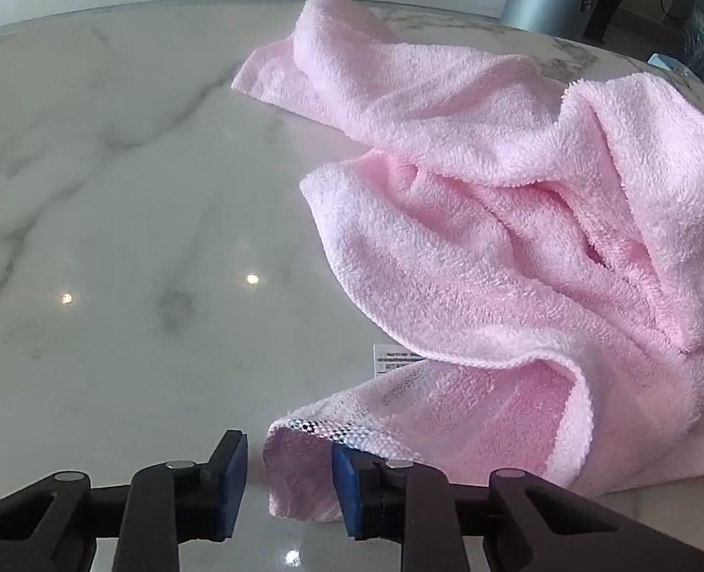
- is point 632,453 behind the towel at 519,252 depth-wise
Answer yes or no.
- no
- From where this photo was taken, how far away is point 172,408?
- In camera coordinates, point 172,408 has a depth of 158 mm.
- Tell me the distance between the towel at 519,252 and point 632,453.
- distance from the towel at 519,252 to point 632,453 is roughly 93 mm
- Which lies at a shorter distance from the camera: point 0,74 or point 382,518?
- Of point 382,518 and point 0,74, the one nearer the lens is point 382,518.
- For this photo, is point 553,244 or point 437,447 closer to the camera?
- In the comparison between point 553,244 and point 437,447, the closer to the camera is point 437,447.
